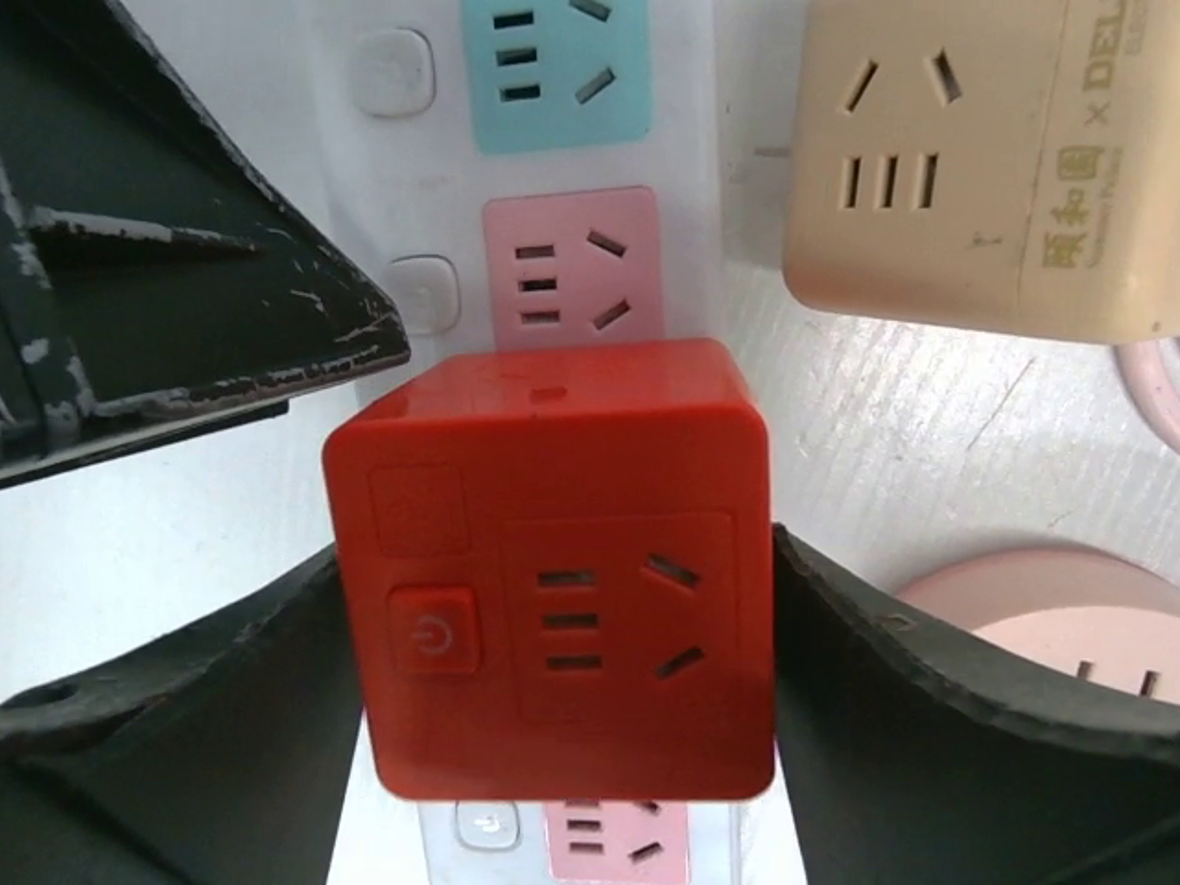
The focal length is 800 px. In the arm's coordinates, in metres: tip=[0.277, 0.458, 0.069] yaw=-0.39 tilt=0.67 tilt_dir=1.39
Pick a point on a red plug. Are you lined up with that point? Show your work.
Red plug: pixel (546, 478)
Spot straight below the gripper: (573, 539)
Offset right in the picture ≈ 0.004 m
Offset up in the picture ≈ 0.023 m
Picture right, in the arm's axes = (cos(yaw), sin(yaw)) = (cos(-0.39), sin(-0.39)) = (0.925, -0.380)
Picture up, in the arm's axes = (-sin(yaw), cos(yaw)) = (0.380, 0.925)
Move = offset right × picture right + offset up × picture up = 0.004 × (0.925, -0.380) + 0.023 × (0.380, 0.925) = (0.012, 0.020) m
Target = tip + move = (0.277, 0.458) + (0.012, 0.020) = (0.289, 0.478) m
Length of the move = √(0.012² + 0.020²) = 0.023 m
Lined up (within 0.02 m)? 0.023 ≥ 0.02, so no
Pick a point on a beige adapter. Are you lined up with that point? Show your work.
Beige adapter: pixel (1046, 139)
Spot straight below the gripper: (573, 539)
Offset right in the picture ≈ 0.066 m
Offset up in the picture ≈ 0.066 m
Picture right, in the arm's axes = (cos(yaw), sin(yaw)) = (cos(-0.39), sin(-0.39)) = (0.925, -0.380)
Picture up, in the arm's axes = (-sin(yaw), cos(yaw)) = (0.380, 0.925)
Move = offset right × picture right + offset up × picture up = 0.066 × (0.925, -0.380) + 0.066 × (0.380, 0.925) = (0.086, 0.036) m
Target = tip + move = (0.277, 0.458) + (0.086, 0.036) = (0.363, 0.494) m
Length of the move = √(0.086² + 0.036²) = 0.093 m
Lined up (within 0.02 m)? 0.093 ≥ 0.02, so no
